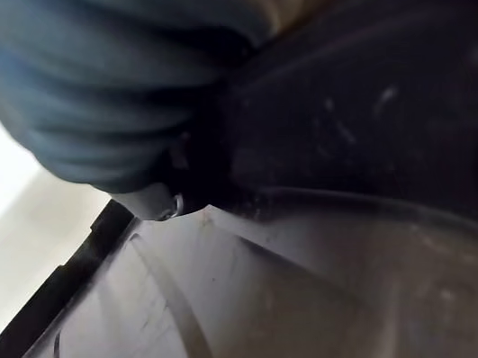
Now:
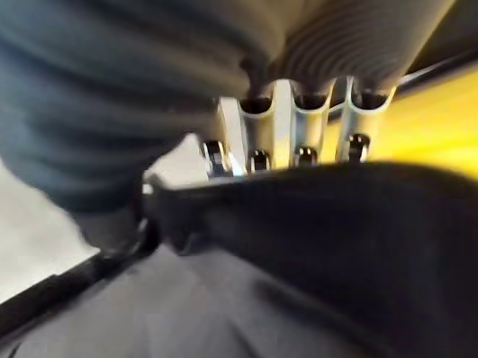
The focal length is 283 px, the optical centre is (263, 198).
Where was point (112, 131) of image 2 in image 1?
on the gripper
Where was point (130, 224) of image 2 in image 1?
on the gripper
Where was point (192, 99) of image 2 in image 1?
on the gripper
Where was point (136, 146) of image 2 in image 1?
on the gripper
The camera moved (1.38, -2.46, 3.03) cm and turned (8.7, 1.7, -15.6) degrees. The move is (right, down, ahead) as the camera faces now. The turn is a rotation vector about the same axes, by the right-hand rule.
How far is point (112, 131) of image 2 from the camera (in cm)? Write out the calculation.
Match in image 1: it moves with the camera, so can't triangulate
Estimated depth ≈ 5.8 cm
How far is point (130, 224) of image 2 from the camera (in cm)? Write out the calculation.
Match in image 1: it moves with the camera, so can't triangulate
Estimated depth ≈ 11.4 cm
